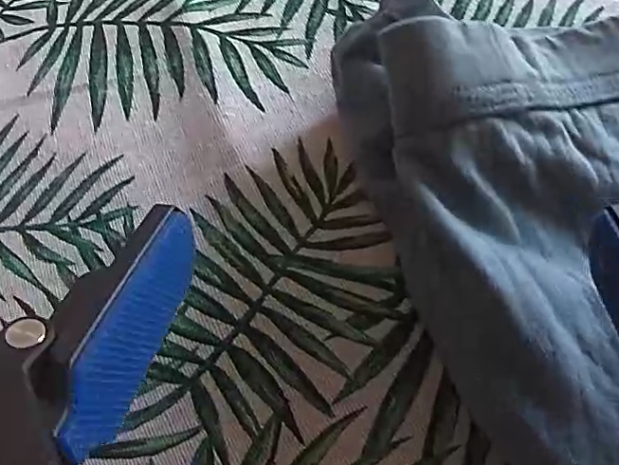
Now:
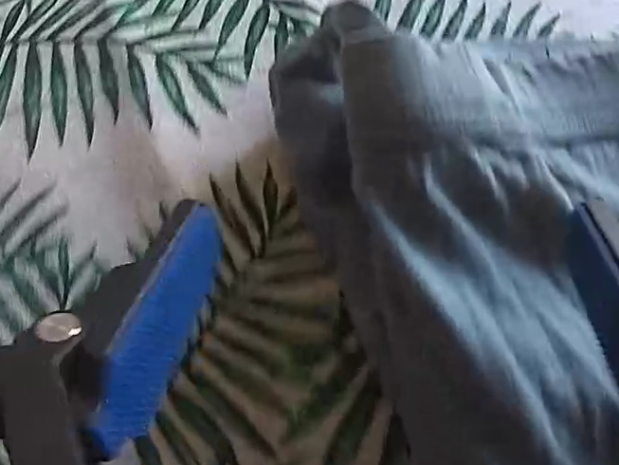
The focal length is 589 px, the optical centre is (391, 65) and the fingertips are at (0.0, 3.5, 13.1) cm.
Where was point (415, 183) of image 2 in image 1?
[452, 158]
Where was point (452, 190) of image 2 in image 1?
[483, 163]
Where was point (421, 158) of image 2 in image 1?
[454, 134]
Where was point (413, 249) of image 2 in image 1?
[455, 218]
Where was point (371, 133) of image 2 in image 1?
[409, 110]
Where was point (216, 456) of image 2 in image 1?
[273, 413]
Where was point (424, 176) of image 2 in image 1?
[458, 151]
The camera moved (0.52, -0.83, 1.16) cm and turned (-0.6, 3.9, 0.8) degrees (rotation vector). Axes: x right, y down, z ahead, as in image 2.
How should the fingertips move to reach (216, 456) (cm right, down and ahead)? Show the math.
Match in image 1: (273, 413)
Lens distortion: too large to triangulate
Depth by eye ≈ 11.9 cm
Right of the camera ≈ -4.4 cm
Down from the camera ≈ 9.8 cm
Offset = (right, down, depth) - fingertips = (-4.4, 9.8, 11.9) - (0.0, 3.5, 13.1) = (-4.4, 6.3, -1.2) cm
Between the fingers? no
